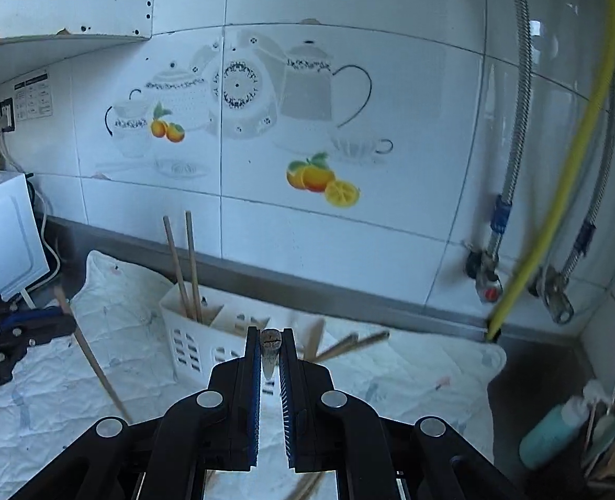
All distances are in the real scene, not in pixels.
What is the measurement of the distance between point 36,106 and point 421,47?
727 mm

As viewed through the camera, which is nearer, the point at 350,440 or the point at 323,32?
the point at 350,440

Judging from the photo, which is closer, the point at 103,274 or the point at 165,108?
the point at 165,108

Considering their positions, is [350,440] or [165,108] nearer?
[350,440]

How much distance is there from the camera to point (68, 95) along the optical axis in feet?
1.414

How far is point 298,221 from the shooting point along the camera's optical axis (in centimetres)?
45.3

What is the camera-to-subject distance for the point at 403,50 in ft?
1.038

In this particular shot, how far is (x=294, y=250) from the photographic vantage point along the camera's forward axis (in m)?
0.476

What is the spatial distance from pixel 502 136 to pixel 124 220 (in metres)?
0.625

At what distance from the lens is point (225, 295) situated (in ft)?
1.293

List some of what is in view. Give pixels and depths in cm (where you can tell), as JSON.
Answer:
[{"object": "yellow hose", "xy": [581, 152]}, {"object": "white slotted caddy", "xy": [188, 346], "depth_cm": 36.4}]

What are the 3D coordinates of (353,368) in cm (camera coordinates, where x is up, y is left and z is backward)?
(-18.5, -7.6, -48.1)

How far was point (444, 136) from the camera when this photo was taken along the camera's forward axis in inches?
13.91

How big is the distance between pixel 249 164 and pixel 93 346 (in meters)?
0.388

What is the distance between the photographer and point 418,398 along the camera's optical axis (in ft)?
1.438

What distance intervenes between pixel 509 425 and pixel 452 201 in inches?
14.68

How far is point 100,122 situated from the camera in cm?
44.6

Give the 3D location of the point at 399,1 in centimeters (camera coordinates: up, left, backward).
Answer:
(29.2, -12.0, -28.7)
